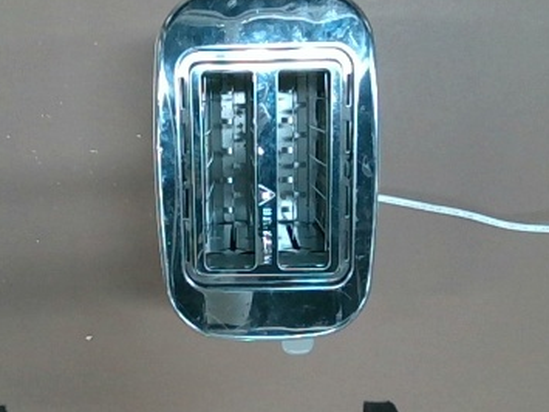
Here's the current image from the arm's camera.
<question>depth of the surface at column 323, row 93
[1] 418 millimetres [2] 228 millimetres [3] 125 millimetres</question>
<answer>[1] 418 millimetres</answer>
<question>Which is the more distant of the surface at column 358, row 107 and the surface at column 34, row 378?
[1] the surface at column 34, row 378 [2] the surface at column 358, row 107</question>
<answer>[1] the surface at column 34, row 378</answer>
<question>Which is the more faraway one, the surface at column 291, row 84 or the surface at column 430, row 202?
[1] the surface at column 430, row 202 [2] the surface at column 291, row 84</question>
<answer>[1] the surface at column 430, row 202</answer>
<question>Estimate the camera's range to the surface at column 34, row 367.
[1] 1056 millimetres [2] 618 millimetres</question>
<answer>[2] 618 millimetres</answer>
